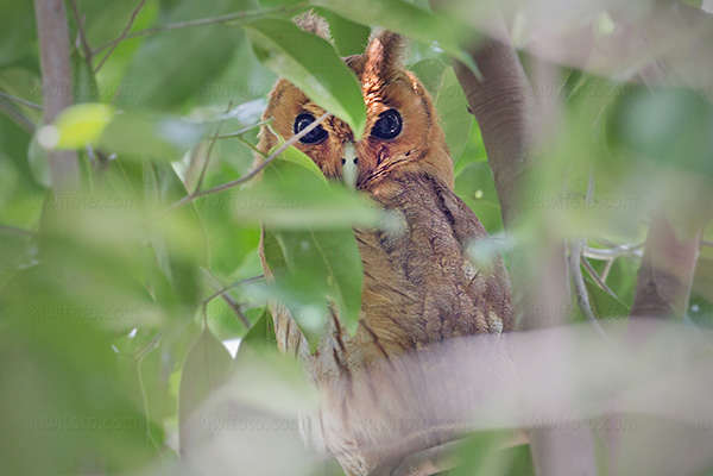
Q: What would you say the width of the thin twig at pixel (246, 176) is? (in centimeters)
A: About 0.2 centimeters, judging by the image.
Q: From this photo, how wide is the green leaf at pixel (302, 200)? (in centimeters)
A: My estimate is 2.2 centimeters.
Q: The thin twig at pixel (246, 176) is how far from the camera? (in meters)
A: Maybe 0.337 meters.
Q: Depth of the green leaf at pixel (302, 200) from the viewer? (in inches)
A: The green leaf at pixel (302, 200) sits about 13.0 inches away.
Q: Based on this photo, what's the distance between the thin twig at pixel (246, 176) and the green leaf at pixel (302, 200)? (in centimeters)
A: ~2.1 centimeters
